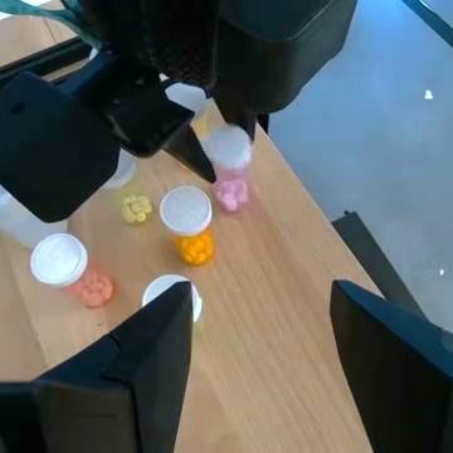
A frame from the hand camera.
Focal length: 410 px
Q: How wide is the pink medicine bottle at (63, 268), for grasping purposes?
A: About 2.2 centimeters across.
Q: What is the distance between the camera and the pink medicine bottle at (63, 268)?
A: It's 19.7 centimeters away.
